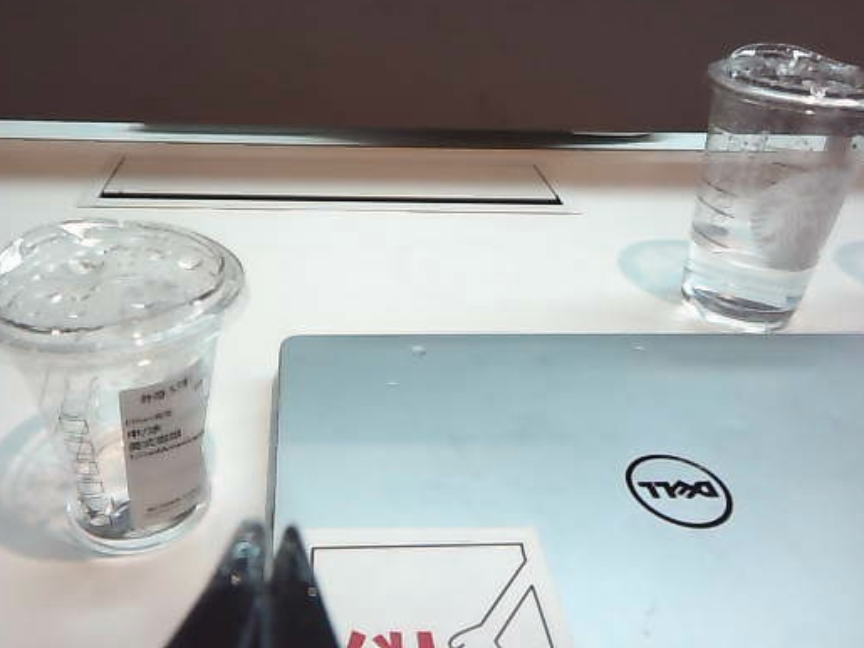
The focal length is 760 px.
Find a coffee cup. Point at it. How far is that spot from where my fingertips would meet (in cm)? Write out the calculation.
Where the fingertips would meet: at (271, 552), depth ≈ 9.5 cm
Coffee cup: at (114, 378), depth ≈ 24.8 cm
Ahead = object depth − fingertip depth = 24.8 − 9.5 = 15.3 cm
Right of the fingertips ≈ -6.6 cm
Down from the fingertips ≈ 0.5 cm
Distance = √(ahead² + right² + down²) = √(15.3² + (-6.6)² + 0.5²) = 16.7 cm
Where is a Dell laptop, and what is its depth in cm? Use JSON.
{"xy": [584, 474], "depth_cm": 31.5}
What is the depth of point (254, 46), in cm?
68.7
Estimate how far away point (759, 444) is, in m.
0.34
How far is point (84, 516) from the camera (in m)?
0.29
